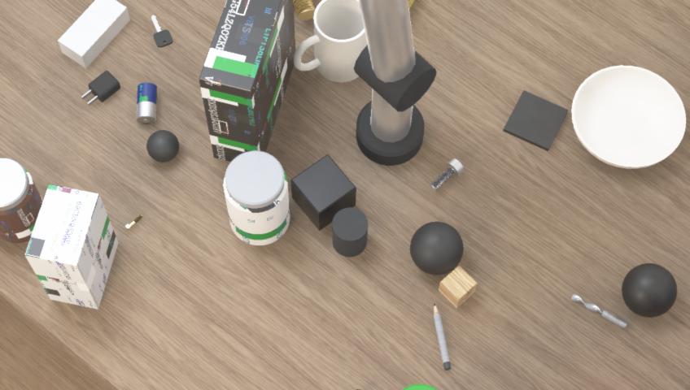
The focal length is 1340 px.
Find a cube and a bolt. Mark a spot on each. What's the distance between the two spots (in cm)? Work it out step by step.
Cube: at (457, 286), depth ≈ 164.2 cm
Bolt: at (451, 171), depth ≈ 172.3 cm
Difference in the image plane ≈ 14.3 cm
Depth difference = 172.3 − 164.2 = 8.1 cm
Straight-line distance = √(difference in the image plane² + depth difference²) = √(14.3² + 8.1²) = 16.4 cm
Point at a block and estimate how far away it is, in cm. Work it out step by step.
Pixel: (323, 192)
Edges: (300, 208), (346, 175)
Size in the image = √((346 − 300)² + (208 − 175)²) = 57 px
Physical size ≈ 7.4 cm
Depth = focal length × physical size / size in the image = 1340 × 7.4 / 57 = 174.0 cm
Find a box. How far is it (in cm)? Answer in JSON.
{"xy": [72, 246], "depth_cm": 152.9}
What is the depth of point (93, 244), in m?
1.574
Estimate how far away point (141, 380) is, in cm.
162.4
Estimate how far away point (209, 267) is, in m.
1.684
